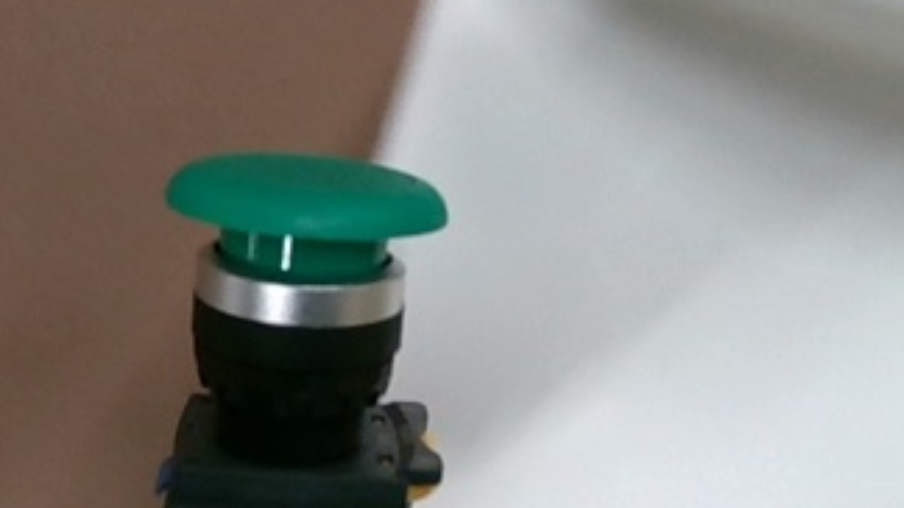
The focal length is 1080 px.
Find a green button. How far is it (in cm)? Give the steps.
Position in the image: (297, 216)
Edges: (196, 219), (445, 219)
Size in the image = 445 - 196 = 249 px
Physical size ≈ 3.3 cm
Depth = focal length × physical size / size in the image = 1080 × 3.3 / 249 = 14.3 cm
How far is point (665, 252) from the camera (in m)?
0.28
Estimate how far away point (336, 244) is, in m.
0.14
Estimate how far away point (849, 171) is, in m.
0.27
